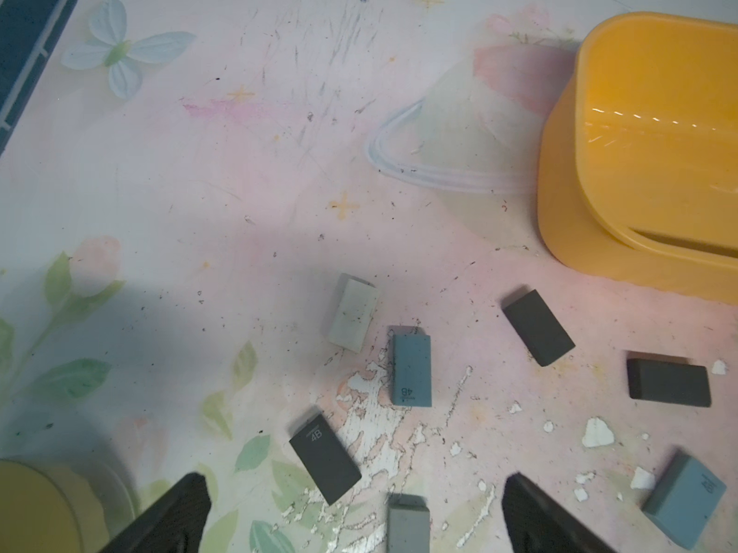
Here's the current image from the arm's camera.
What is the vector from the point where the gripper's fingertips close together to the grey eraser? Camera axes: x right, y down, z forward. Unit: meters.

0.029, 0.078, 0.090

